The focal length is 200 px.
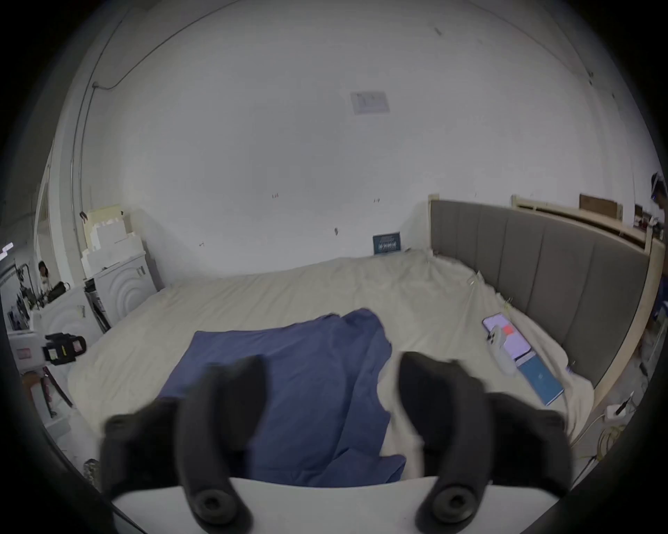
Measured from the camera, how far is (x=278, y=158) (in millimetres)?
1061

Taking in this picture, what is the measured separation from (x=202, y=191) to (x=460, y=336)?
62.91 inches

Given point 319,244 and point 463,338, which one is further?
point 319,244

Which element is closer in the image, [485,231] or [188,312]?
[485,231]

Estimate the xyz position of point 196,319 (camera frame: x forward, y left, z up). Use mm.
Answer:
(718, 611, -229)

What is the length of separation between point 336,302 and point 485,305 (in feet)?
1.72

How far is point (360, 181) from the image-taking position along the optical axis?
111.3 centimetres

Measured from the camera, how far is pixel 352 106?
3.093 ft

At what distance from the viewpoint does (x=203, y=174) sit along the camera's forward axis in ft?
3.52

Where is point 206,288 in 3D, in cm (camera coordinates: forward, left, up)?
(106.7, 79.8, -13.3)

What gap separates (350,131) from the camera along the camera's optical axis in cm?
100.6

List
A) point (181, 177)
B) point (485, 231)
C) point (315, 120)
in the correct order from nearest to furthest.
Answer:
point (485, 231), point (315, 120), point (181, 177)

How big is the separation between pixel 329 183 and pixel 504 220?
0.94 metres

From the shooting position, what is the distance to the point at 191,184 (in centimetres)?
109.3

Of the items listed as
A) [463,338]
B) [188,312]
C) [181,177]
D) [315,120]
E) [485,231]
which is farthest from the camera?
[181,177]

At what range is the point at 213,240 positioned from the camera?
4.056 ft

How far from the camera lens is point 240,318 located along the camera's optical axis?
70.0 cm

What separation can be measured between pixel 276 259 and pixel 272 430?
3.572 feet

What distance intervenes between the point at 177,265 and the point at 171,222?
1.193ft

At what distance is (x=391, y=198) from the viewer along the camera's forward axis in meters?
1.14

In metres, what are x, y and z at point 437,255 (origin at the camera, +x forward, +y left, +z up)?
(0.966, -0.554, 0.067)

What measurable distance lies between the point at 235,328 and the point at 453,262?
941 mm

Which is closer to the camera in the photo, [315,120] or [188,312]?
[188,312]
